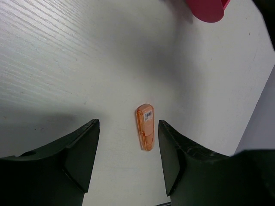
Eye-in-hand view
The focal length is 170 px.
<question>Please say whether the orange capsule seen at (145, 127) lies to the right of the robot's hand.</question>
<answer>Yes</answer>
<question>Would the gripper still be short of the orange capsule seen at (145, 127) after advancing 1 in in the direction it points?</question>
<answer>Yes</answer>
